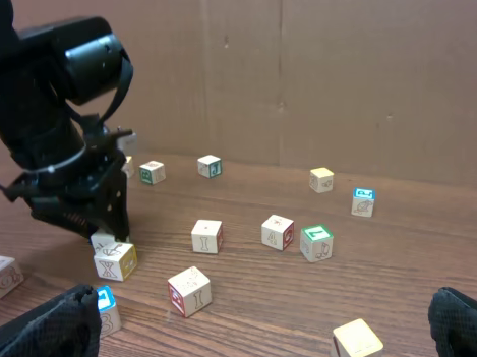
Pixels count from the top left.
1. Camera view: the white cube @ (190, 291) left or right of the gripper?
left
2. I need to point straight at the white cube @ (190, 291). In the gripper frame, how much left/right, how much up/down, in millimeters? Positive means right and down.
(-78, 149)
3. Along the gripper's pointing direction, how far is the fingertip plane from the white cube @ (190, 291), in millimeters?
164
